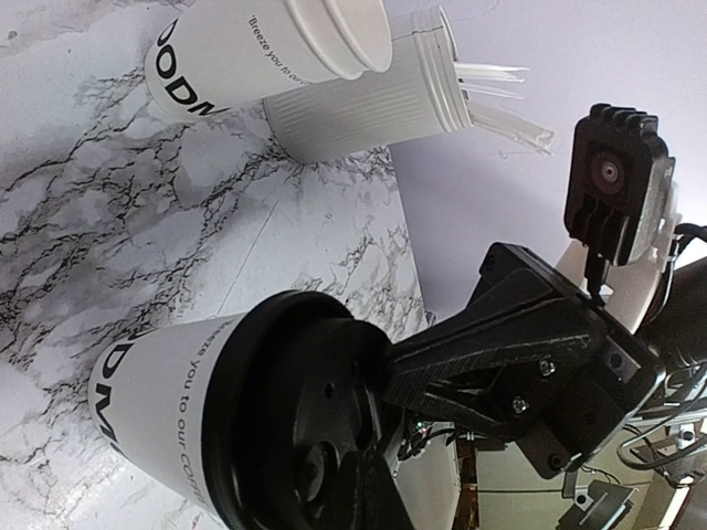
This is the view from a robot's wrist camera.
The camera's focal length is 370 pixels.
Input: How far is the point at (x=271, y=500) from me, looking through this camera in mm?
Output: 81
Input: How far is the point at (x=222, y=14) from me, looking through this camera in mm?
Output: 136
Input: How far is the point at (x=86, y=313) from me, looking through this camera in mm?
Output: 139
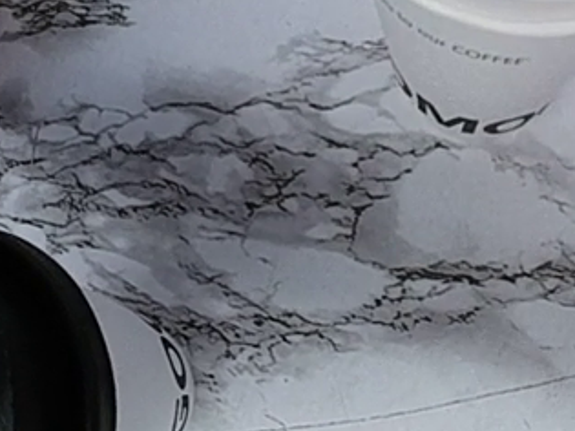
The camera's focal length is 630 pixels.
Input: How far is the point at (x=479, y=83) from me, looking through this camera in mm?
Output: 169
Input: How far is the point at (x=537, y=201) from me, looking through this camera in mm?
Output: 226
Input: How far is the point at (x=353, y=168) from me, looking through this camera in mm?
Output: 240
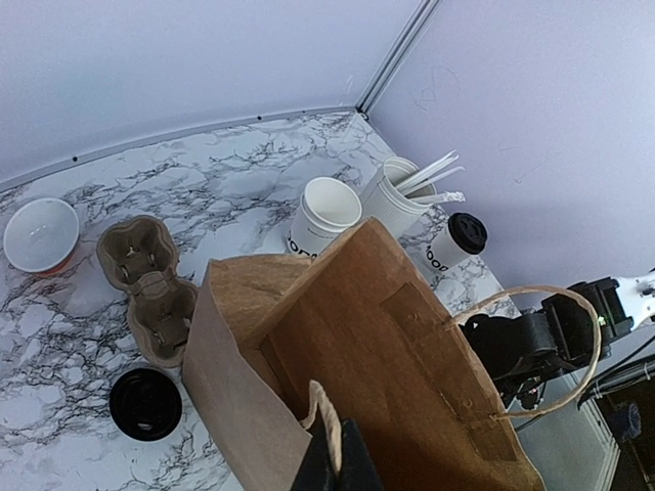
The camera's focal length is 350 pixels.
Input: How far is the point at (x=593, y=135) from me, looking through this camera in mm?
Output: 549
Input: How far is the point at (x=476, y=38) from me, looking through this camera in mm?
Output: 652
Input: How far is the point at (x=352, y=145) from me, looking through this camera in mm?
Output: 801
